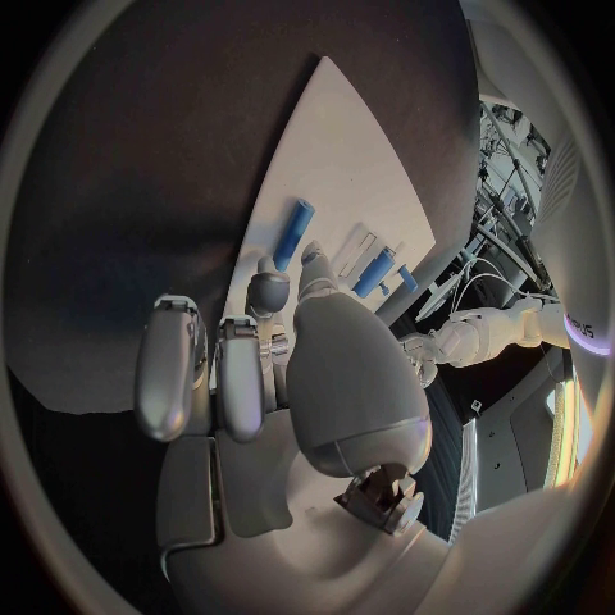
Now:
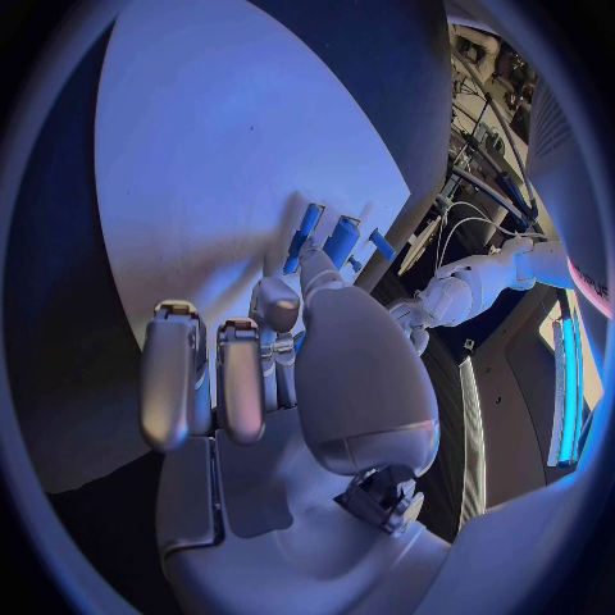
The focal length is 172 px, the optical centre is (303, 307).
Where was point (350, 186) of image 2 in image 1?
[392, 227]
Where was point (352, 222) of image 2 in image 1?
[390, 253]
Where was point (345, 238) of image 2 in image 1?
[383, 264]
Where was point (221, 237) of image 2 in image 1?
[314, 235]
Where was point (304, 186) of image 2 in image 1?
[366, 220]
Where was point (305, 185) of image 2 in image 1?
[367, 219]
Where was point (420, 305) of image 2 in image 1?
[433, 341]
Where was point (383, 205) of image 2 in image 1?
[412, 247]
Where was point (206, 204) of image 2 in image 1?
[316, 211]
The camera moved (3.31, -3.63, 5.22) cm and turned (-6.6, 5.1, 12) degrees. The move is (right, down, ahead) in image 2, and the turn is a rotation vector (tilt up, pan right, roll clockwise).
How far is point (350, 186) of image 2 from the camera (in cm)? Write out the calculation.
In image 1: (392, 227)
Lens distortion: too large to triangulate
Estimated depth ≈ 14.1 cm
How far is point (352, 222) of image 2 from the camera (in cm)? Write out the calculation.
In image 1: (390, 253)
Lens distortion: too large to triangulate
Estimated depth ≈ 14.6 cm
